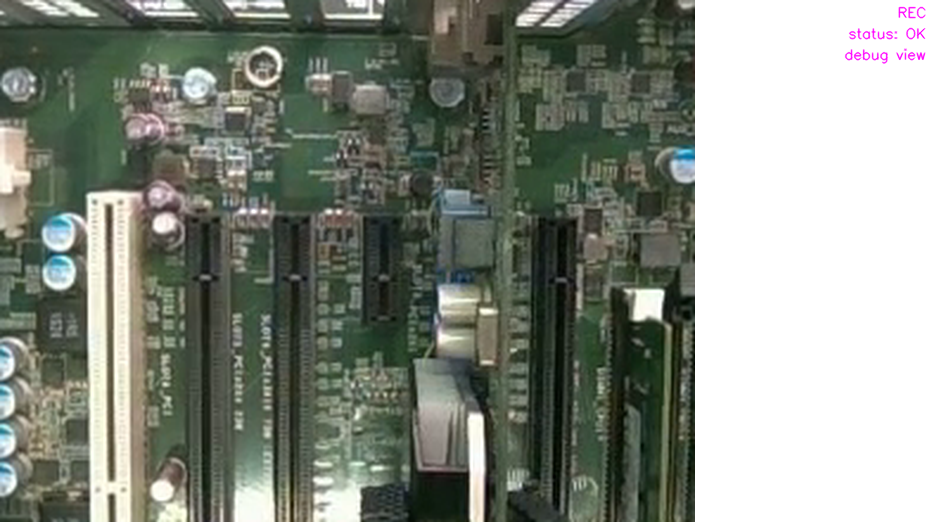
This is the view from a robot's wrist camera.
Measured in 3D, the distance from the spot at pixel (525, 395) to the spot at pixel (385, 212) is 0.056m.
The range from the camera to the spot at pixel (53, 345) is 0.225m.
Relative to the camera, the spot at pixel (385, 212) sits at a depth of 0.223m.
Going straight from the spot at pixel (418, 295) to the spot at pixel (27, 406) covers 0.096m.
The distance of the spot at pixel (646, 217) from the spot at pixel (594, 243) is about 0.014m.
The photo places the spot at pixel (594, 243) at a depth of 0.222m.
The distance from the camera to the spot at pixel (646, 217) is 0.222m.
